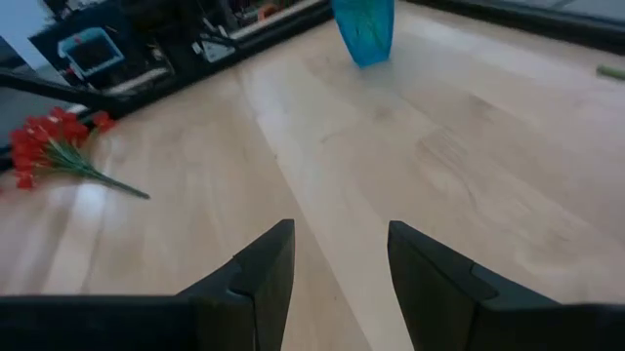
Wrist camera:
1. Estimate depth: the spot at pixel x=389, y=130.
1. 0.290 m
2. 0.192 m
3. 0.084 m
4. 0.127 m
1
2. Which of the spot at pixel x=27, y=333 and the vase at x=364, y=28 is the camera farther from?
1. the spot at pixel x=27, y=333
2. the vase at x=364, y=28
2
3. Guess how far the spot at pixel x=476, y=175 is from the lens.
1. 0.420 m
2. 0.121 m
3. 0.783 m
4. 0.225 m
4
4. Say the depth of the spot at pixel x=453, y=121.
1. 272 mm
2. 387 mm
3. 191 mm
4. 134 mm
1
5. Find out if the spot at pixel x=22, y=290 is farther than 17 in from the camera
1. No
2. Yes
1
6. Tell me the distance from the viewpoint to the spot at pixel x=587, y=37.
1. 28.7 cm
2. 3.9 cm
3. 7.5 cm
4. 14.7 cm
1
